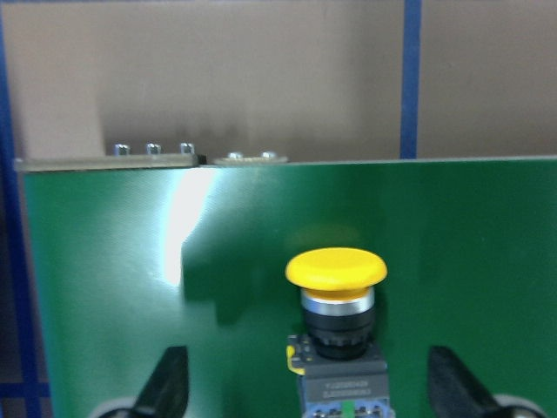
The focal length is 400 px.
length estimate for the yellow-capped button:
4.3 cm
